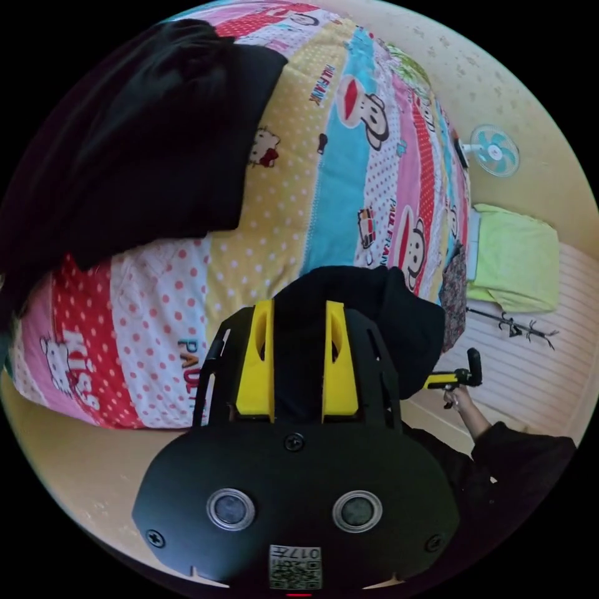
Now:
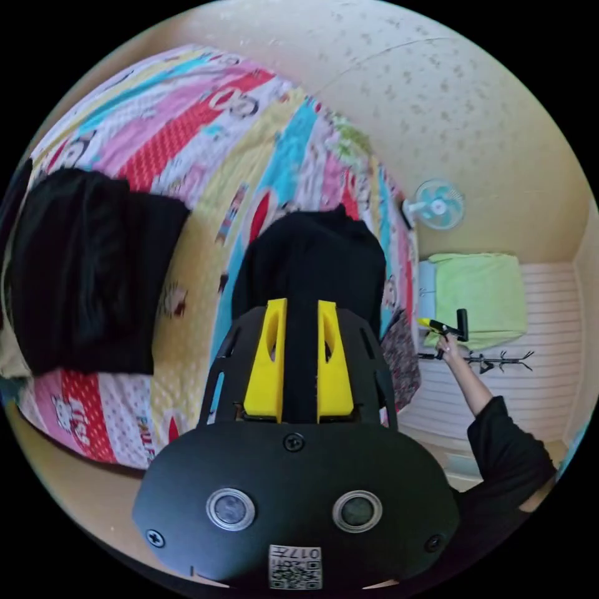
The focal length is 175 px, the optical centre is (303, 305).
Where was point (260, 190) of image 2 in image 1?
[346, 75]
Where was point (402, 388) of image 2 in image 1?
[450, 329]
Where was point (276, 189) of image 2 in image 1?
[359, 80]
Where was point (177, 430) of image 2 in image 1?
hidden
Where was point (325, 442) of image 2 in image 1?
on the gripper
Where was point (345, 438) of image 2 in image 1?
on the gripper
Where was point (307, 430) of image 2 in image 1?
on the gripper
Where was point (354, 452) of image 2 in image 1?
on the gripper
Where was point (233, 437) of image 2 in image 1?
on the gripper
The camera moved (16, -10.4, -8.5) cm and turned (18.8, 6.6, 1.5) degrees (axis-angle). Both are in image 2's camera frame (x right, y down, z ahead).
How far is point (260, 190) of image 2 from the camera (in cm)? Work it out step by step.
In image 1: (346, 75)
Lens distortion: too large to triangulate
Estimated depth ≈ 38.3 cm
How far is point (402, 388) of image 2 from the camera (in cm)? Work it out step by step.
In image 1: (450, 329)
Lens distortion: too large to triangulate
Estimated depth ≈ 85.3 cm
